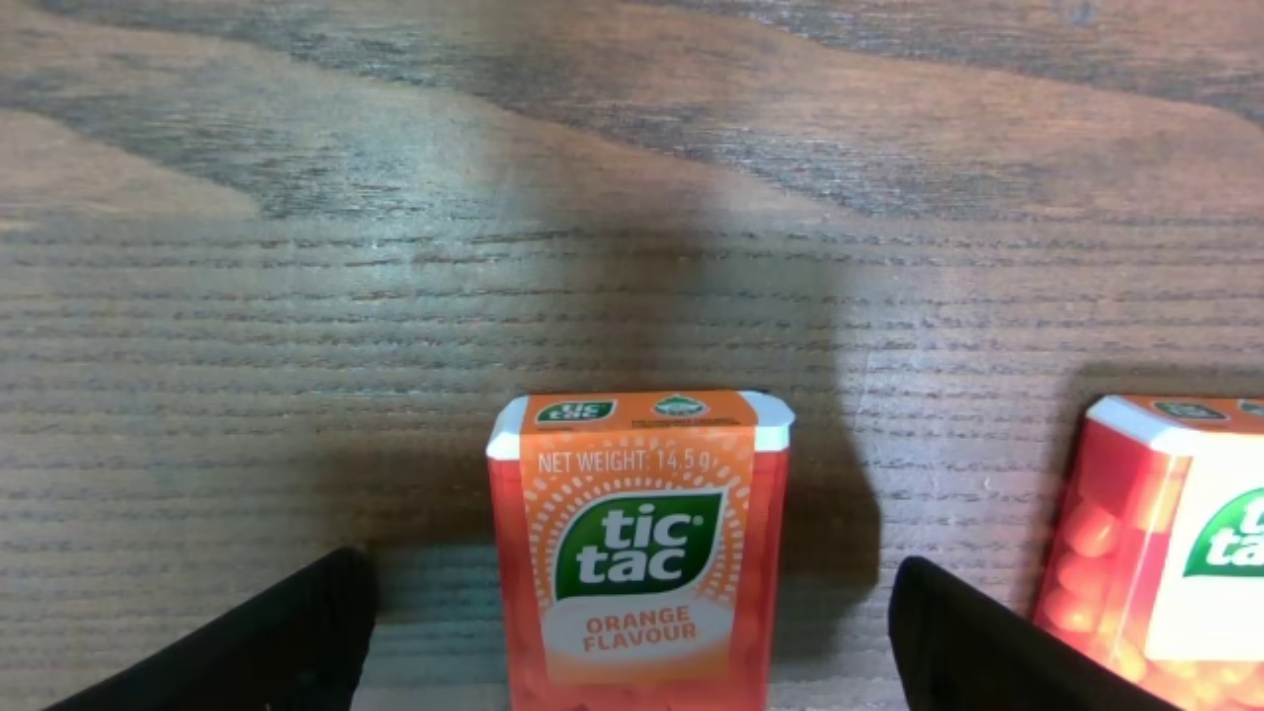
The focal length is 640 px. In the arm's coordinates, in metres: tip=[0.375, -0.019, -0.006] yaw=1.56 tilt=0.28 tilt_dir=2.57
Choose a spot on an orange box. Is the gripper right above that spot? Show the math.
Orange box: at (640, 544)
Spot straight below the gripper: (619, 594)
Offset right in the image ≈ 0.002 m
Offset up in the image ≈ 0.014 m
Image right, in the arm's axes = (cos(yaw), sin(yaw)) = (cos(1.56), sin(1.56)) = (0.011, 1.000)
Image up, in the arm's axes = (-sin(yaw), cos(yaw)) = (-1.000, 0.011)
Move = offset right × image right + offset up × image up = 0.002 × (0.011, 1.000) + 0.014 × (-1.000, 0.011) = (-0.014, 0.002) m
New position = tip + move = (0.375, -0.019) + (-0.014, 0.002) = (0.361, -0.017) m
Distance to move = √((-0.014)² + 0.002²) = 0.014 m
Lined up (within 0.02 m)? 0.014 < 0.02, so yes
